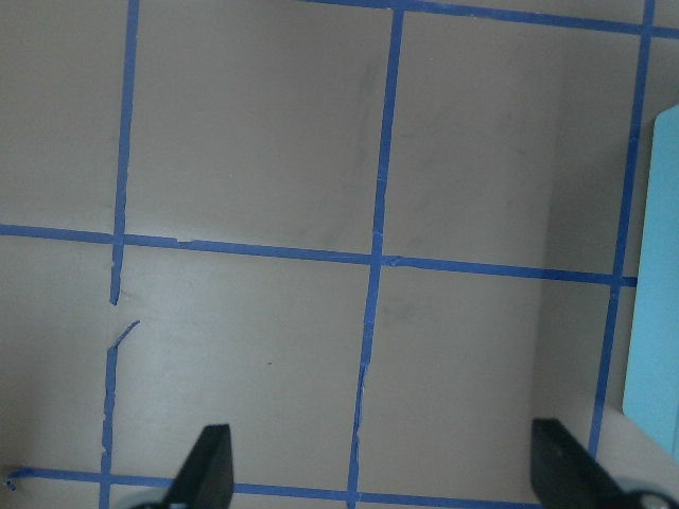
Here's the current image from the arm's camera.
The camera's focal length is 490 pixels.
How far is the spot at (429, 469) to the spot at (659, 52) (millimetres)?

Around 461 millimetres.

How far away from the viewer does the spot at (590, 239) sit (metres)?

The camera is 0.478 metres from the spot at (590, 239).

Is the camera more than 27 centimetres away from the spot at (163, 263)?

yes

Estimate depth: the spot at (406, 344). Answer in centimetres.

That's 48.3 centimetres.

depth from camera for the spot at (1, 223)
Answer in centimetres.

That's 46.6 centimetres.

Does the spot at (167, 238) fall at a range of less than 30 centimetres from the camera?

no

